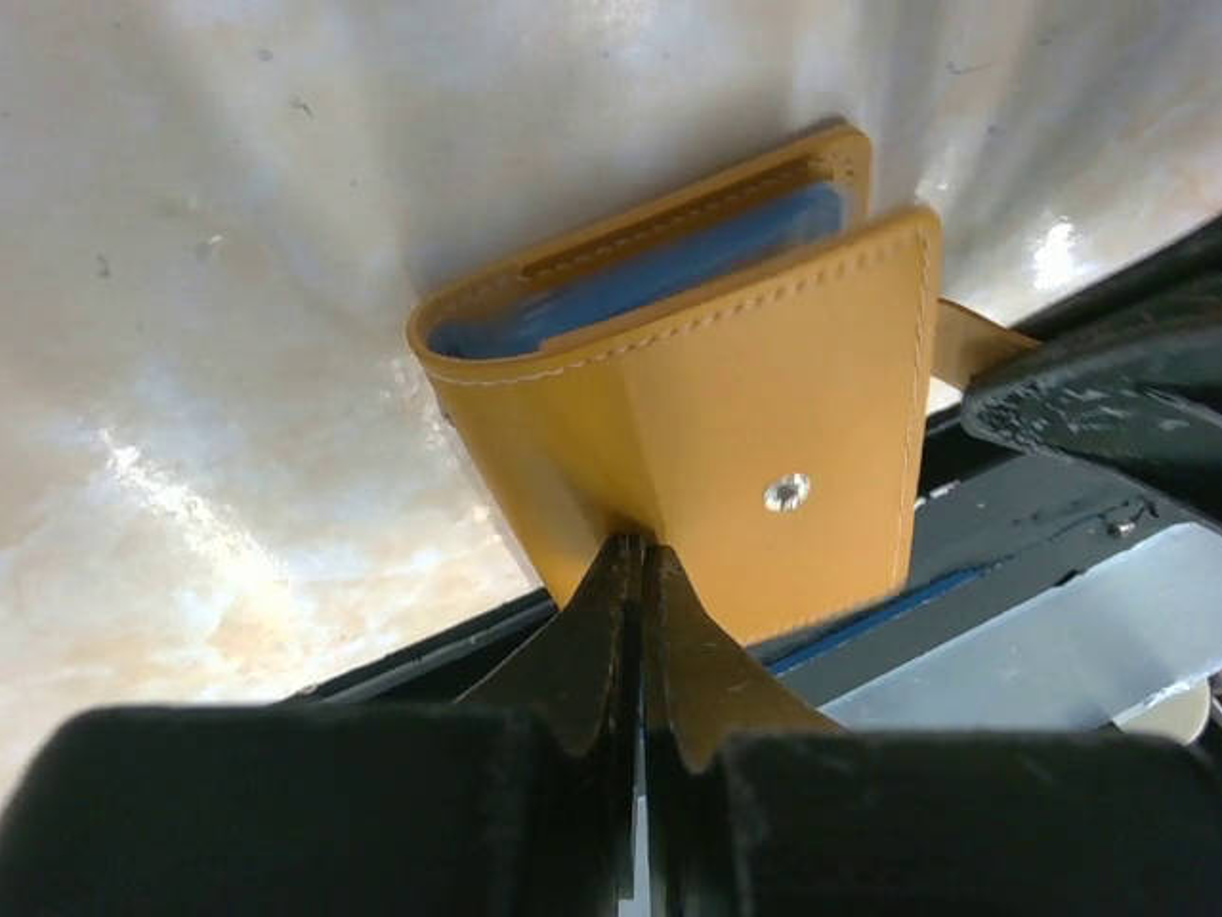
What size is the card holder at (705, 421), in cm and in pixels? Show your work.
True size ≈ 7.6 cm
Edges: (500, 506), (934, 331)
Size in the image = √((934 − 500)² + (506 − 331)²) = 468 px
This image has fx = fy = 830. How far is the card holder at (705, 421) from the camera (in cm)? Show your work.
Depth = focal length × true size / size in the image = 830 × 7.6 / 468 = 13.5 cm
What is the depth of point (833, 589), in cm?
17.9
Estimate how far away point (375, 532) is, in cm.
15.2
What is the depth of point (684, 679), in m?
0.085
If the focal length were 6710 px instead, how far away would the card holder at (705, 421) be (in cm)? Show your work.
Depth = focal length × true size / size in the image = 6710 × 7.6 / 468 = 109.0 cm
